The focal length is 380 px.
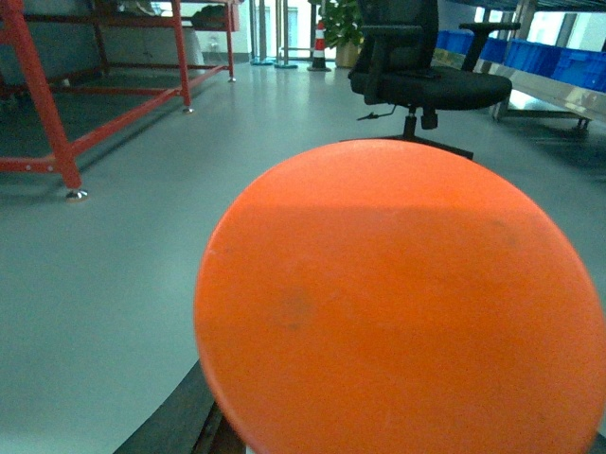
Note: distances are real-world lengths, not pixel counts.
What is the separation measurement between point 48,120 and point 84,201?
0.304 metres

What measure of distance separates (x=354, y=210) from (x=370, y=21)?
5.378 feet

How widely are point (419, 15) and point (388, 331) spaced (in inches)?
73.40

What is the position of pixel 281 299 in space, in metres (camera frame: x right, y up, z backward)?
(-0.006, -0.012, -0.068)

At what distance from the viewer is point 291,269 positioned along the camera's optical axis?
0.233ft

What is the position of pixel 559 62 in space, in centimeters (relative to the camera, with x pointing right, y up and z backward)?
(119.2, 83.7, -182.2)

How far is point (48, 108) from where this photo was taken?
49.05 inches

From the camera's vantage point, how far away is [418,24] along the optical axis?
5.290 ft

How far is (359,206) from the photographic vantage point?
0.253ft

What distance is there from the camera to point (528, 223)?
0.076 m

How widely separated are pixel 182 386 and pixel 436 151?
0.073 metres

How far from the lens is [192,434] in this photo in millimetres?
66

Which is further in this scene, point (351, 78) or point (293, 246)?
point (351, 78)

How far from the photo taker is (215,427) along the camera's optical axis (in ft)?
0.222

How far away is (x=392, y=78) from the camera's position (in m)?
1.391

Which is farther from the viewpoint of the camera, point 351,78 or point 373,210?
point 351,78

